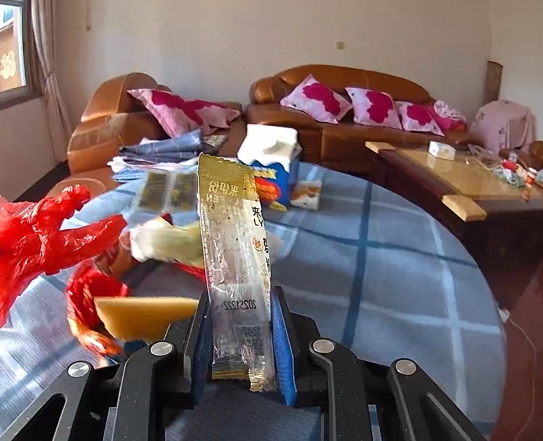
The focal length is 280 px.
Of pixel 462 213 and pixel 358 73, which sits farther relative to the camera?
pixel 358 73

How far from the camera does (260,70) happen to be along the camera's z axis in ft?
7.912

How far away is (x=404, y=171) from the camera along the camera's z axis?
1.123 metres

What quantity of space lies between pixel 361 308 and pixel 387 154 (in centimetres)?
120.6

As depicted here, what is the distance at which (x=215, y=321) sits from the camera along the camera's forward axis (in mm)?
106

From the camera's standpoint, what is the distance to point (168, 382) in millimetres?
62

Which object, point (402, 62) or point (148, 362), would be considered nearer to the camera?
point (148, 362)

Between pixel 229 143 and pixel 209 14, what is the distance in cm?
168.5

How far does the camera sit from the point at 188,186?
0.429m

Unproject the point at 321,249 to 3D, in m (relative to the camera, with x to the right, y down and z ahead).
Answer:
(0.058, 0.032, 0.312)

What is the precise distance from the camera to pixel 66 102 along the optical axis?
2.062m

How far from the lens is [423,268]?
0.906 feet

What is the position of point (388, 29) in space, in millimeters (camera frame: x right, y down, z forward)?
(1361, -2093, 2309)

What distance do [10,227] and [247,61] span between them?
269.2cm

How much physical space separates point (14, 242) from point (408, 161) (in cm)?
137.3

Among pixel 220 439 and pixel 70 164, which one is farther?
pixel 70 164

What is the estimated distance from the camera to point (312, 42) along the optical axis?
2343mm
